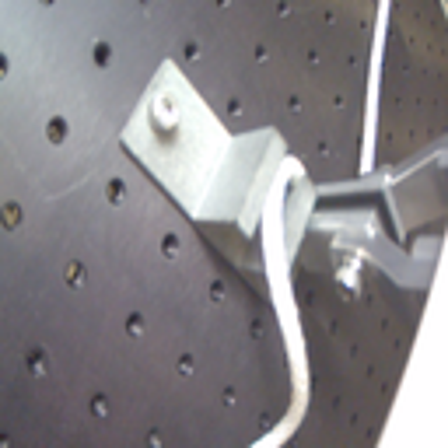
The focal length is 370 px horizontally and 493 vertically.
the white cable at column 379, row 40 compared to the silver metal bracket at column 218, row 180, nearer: The silver metal bracket
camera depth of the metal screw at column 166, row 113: 4.7in
